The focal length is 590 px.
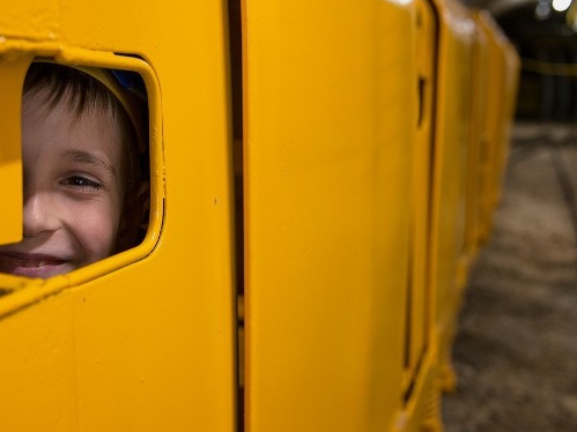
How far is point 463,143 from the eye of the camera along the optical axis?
155 inches

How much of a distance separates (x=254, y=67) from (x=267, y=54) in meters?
0.05

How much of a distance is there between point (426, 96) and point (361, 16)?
112 centimetres

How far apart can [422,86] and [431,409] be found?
1838mm

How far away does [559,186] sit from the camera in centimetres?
1272

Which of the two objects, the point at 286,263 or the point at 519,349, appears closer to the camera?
the point at 286,263

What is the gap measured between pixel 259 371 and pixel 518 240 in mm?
7948

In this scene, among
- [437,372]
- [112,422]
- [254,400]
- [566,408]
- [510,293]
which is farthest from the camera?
[510,293]

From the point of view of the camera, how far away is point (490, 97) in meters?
5.95

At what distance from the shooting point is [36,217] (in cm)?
87

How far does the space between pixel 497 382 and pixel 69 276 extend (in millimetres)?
4350

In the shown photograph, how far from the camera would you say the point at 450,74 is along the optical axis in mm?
2907

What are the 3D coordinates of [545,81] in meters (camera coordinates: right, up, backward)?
(12.45, 6.61, -29.43)

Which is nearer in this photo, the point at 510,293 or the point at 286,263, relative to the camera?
the point at 286,263

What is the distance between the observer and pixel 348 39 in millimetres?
1402

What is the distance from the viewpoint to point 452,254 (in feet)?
12.9

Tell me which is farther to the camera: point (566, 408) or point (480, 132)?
point (480, 132)

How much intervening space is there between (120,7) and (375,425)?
1.66 meters

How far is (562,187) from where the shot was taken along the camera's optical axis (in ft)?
41.0

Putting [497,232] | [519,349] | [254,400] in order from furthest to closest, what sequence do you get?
1. [497,232]
2. [519,349]
3. [254,400]

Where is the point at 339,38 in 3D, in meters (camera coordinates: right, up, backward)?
(0.12, 0.41, -1.34)

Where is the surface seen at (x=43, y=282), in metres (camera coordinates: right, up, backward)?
(-0.28, -0.08, -0.66)

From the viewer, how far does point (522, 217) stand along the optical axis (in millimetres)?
9759
